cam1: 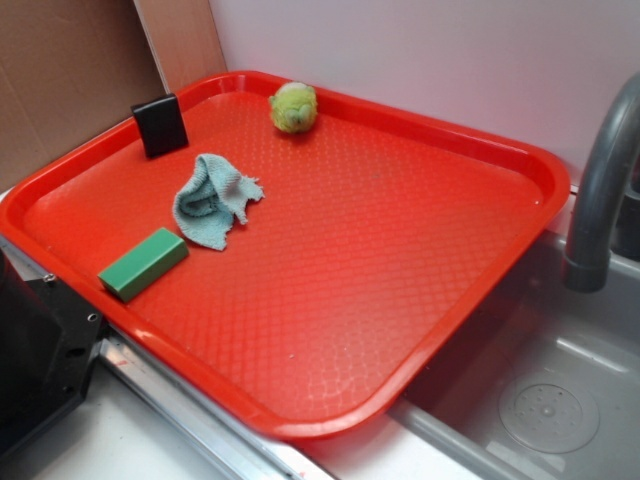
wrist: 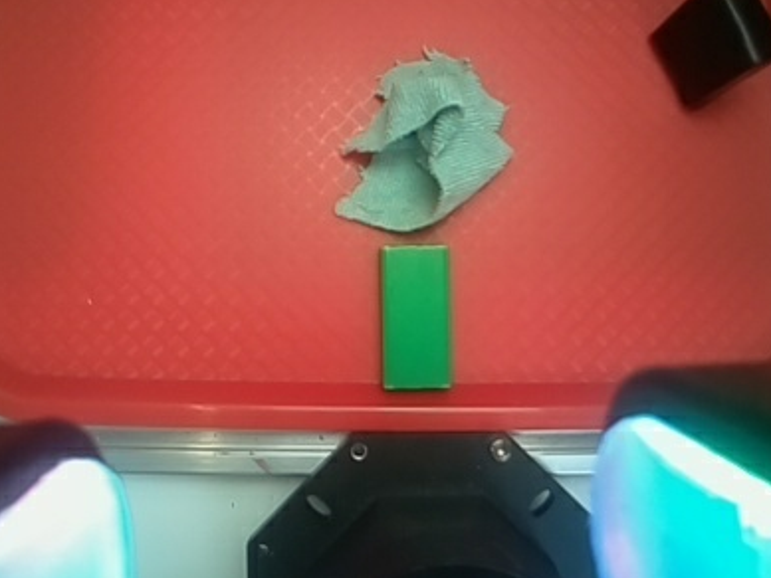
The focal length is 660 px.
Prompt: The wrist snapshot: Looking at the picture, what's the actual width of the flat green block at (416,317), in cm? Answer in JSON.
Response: {"result_cm": 3.0}

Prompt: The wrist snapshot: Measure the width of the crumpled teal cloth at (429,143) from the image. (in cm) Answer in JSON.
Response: {"result_cm": 5.8}

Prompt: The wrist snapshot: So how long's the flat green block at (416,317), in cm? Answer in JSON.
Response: {"result_cm": 6.1}

